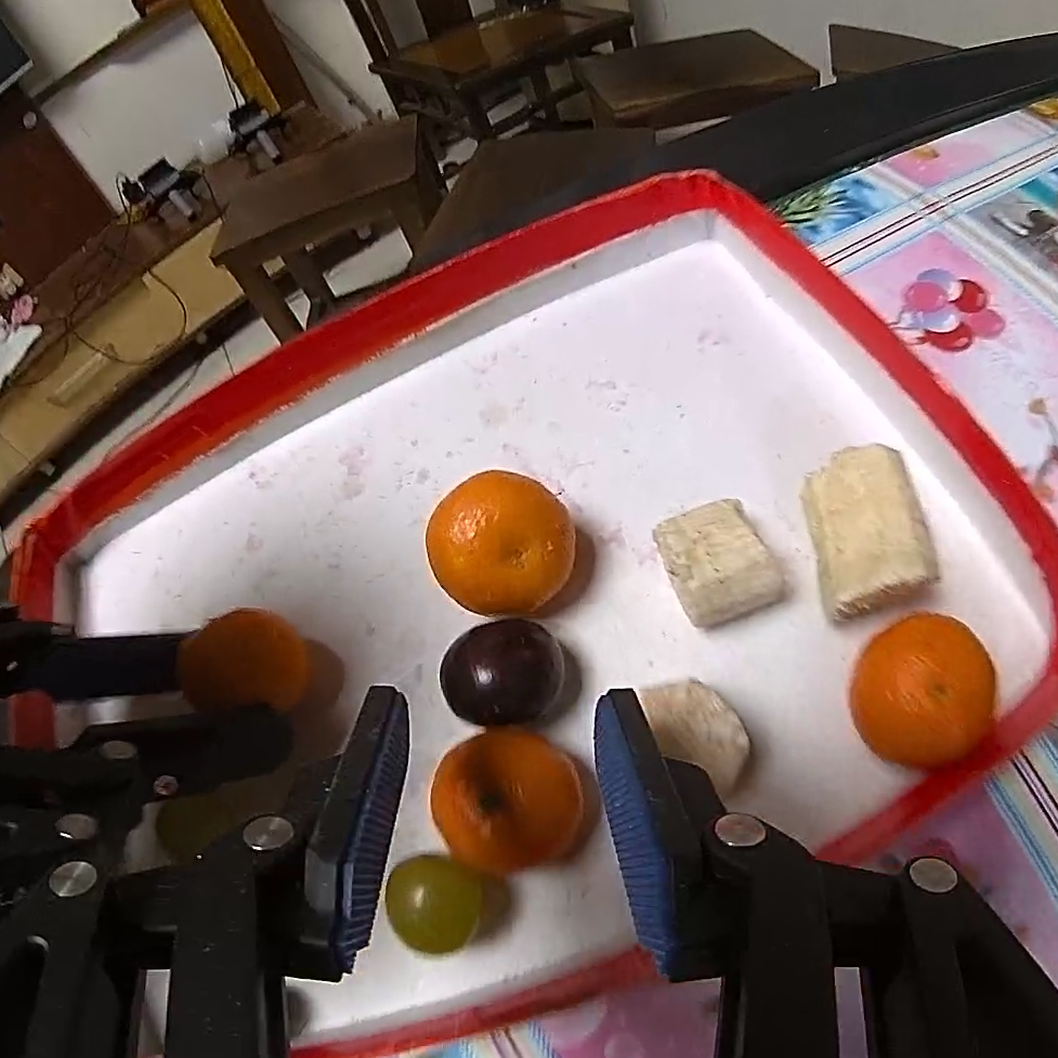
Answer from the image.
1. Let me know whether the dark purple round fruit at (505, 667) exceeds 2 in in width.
no
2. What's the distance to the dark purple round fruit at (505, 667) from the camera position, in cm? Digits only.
15.0
